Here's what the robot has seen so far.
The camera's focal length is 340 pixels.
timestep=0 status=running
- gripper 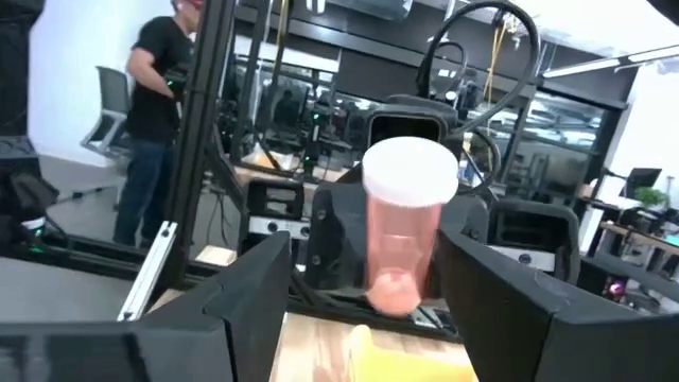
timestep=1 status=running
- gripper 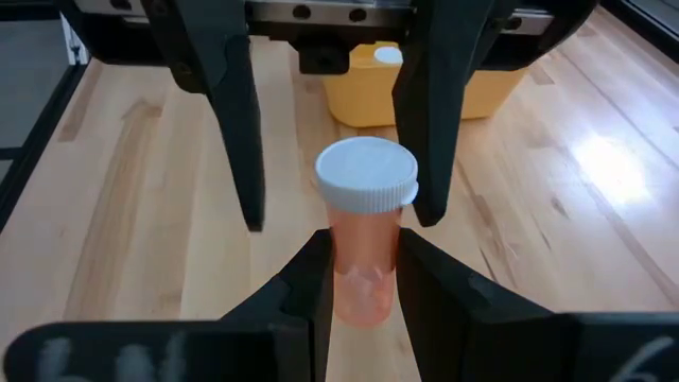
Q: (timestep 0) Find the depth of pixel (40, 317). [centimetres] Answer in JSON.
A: {"answer_cm": 41}
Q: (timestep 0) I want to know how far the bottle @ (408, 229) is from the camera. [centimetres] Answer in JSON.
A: {"answer_cm": 10}
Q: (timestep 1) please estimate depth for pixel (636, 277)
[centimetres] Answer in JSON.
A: {"answer_cm": 25}
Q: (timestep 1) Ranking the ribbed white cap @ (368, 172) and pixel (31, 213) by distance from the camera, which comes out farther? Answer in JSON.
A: {"answer": "pixel (31, 213)"}
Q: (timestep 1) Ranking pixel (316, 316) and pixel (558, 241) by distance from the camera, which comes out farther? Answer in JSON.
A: {"answer": "pixel (558, 241)"}
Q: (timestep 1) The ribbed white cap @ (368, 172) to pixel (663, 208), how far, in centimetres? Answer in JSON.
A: {"answer_cm": 34}
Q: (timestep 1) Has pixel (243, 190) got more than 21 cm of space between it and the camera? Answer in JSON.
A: {"answer": false}
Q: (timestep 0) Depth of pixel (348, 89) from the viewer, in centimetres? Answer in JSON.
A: {"answer_cm": 430}
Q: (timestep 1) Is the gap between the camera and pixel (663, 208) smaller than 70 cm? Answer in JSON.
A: {"answer": true}
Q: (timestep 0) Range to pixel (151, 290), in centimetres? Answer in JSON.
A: {"answer_cm": 47}
